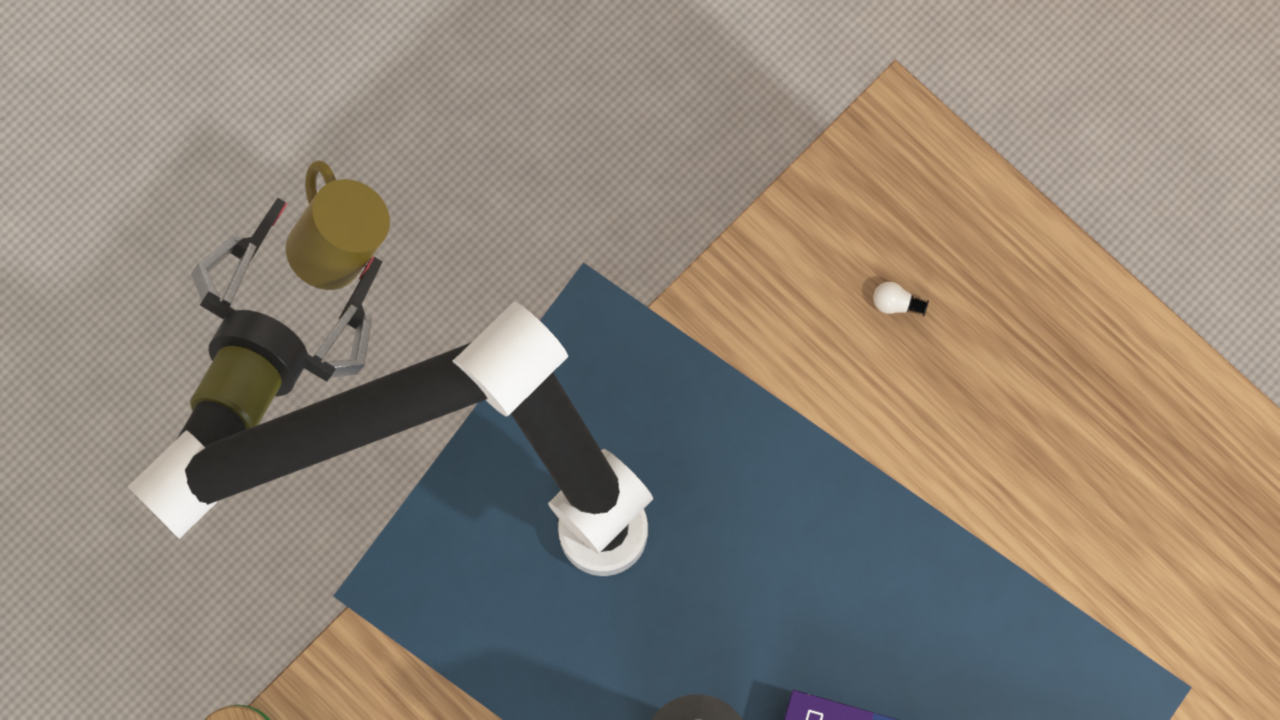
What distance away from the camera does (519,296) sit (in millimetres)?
3417

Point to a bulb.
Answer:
[897, 300]

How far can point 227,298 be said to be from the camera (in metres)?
2.51

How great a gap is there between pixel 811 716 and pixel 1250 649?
1.330ft

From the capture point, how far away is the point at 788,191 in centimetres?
276.9

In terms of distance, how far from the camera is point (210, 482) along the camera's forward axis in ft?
7.89

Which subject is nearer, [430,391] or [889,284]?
[430,391]

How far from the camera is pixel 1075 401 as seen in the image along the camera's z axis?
272.3cm

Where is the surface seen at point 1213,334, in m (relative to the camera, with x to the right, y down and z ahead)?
(0.653, -0.029, 3.404)

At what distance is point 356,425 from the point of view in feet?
7.69

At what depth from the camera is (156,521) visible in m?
3.36

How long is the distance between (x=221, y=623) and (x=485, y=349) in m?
1.15

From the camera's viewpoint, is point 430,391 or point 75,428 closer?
point 430,391

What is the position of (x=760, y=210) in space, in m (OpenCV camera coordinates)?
(0.111, -0.138, 2.765)

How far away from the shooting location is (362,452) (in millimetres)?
3376

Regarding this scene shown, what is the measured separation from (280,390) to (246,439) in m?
0.14

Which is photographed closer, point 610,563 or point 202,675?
point 610,563

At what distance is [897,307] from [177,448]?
0.69 metres
